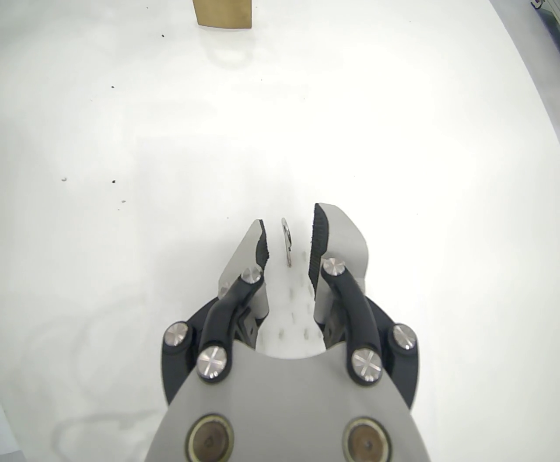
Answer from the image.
### What depth would a depth sensor at the camera report for the spot at pixel (70, 155)?
Looks like 11 cm.

### Along the viewing direction, how far away is the spot at pixel (441, 224)?
It's about 13 cm away.

### How far into the scene is the spot at pixel (415, 86), counting from the camera?
Roughly 15 cm.

